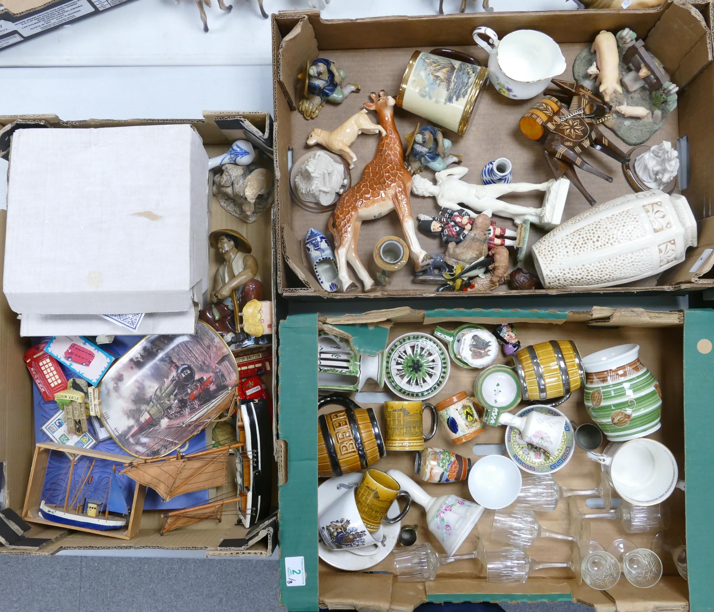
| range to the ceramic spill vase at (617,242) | 87 cm |
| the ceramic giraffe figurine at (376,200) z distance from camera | 92 cm |
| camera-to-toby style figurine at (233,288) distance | 95 cm |
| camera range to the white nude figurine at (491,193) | 95 cm |
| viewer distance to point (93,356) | 97 cm |
